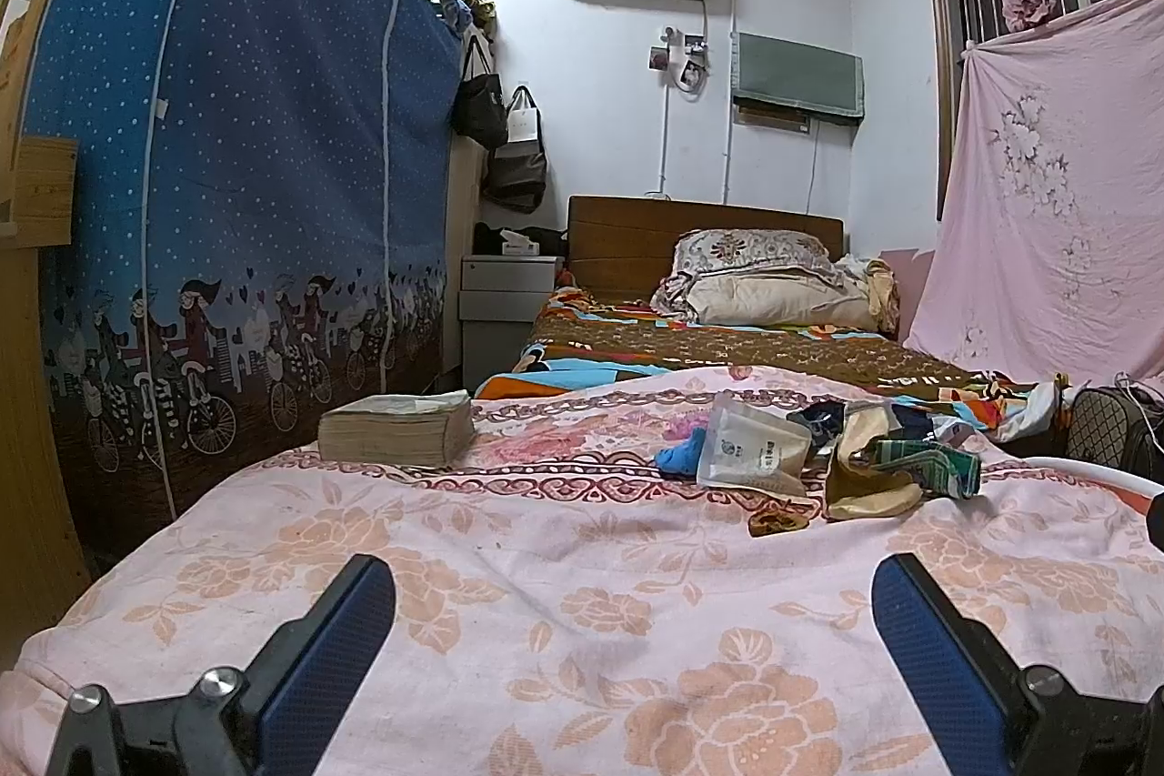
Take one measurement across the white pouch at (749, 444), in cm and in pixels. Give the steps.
Physical size ≈ 6.2 cm
Edges: (705, 438), (808, 453)
Size in the image = √((808 − 705)² + (453 − 438)²) = 104 px
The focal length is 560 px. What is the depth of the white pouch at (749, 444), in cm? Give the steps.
Distance = focal length × physical size ÷ size in the image = 560 × 6.2 ÷ 104 = 33.4 cm
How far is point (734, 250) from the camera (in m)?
2.37
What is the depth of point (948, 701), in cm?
7.1
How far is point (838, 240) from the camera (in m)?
2.72
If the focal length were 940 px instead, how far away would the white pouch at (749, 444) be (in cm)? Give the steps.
Distance = focal length × physical size ÷ size in the image = 940 × 6.2 ÷ 104 = 56.0 cm
